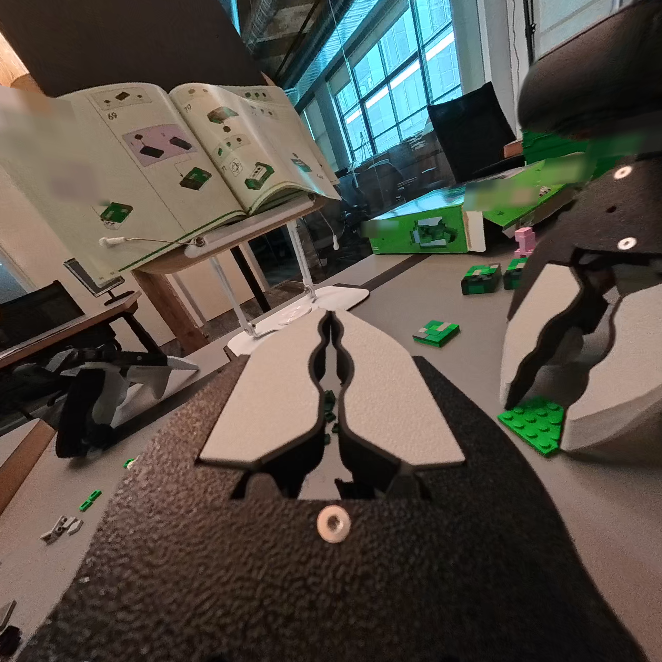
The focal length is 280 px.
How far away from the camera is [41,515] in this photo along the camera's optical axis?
264mm

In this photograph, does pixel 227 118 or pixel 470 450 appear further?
pixel 227 118

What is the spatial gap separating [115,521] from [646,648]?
160 millimetres

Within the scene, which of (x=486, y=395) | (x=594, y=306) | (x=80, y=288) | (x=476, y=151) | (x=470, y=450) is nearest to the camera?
(x=470, y=450)

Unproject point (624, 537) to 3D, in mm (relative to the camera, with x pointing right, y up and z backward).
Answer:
(118, -83, -112)

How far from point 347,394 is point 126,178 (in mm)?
368

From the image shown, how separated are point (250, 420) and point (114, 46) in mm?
492

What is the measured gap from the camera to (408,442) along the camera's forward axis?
68mm

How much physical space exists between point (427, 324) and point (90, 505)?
361 mm

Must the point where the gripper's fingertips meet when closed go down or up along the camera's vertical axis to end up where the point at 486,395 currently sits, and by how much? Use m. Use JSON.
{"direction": "down", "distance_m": 0.055}

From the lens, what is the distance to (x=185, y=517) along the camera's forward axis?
54mm

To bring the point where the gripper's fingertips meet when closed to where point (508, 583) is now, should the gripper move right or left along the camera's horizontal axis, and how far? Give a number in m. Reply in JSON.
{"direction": "right", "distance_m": 0.027}

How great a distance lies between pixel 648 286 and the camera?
5.31 inches

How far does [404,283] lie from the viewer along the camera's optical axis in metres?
0.44

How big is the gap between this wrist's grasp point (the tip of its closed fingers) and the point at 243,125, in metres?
0.35

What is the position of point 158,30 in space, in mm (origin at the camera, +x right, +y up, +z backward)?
(-220, 383, -353)

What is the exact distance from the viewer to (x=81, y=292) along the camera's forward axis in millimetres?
2961

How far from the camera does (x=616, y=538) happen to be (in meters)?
0.11

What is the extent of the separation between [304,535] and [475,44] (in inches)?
194.26

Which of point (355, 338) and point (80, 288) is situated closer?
point (355, 338)

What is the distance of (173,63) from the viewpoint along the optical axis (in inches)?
14.06

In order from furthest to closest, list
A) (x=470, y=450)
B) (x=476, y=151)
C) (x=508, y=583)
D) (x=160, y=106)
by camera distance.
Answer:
(x=476, y=151) > (x=160, y=106) > (x=470, y=450) > (x=508, y=583)

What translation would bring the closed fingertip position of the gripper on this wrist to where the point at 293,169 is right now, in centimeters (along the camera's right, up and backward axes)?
(-5.2, 21.1, -23.6)

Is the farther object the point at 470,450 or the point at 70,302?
the point at 70,302

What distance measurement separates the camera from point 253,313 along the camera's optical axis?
3206 mm

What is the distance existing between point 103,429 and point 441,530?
41.5 cm

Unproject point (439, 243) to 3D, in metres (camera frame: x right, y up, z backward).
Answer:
(0.187, 0.151, -0.477)
